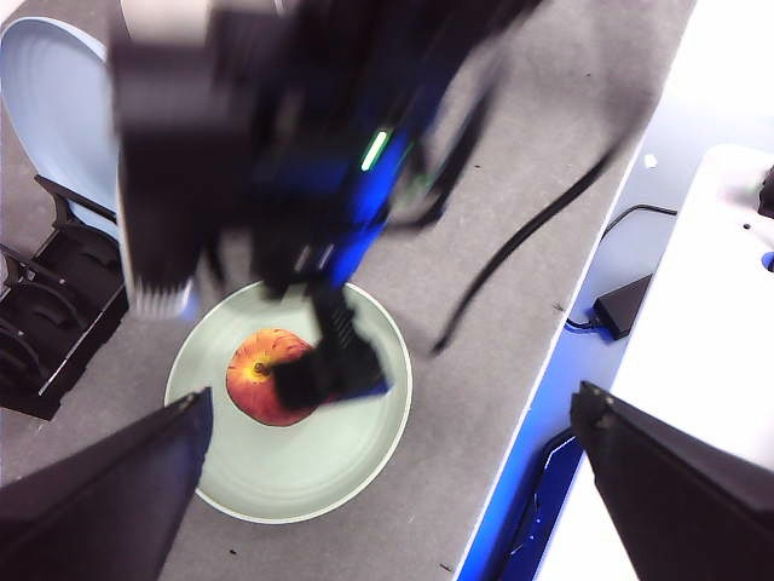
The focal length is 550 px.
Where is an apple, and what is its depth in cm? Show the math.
Location: (250, 387)
Edges: (266, 330), (272, 425)
Span in the image = sqrt((272 - 266)^2 + (425 - 330)^2) = 95 px
Physical span ≈ 7.2 cm
Distance from the camera = focal length * physical span / span in the image = 550 * 7.2 / 95 = 41.7 cm
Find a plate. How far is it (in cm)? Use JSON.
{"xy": [267, 475], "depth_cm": 43.4}
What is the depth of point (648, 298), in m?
0.452
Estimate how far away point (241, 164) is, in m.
0.176
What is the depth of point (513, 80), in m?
0.566
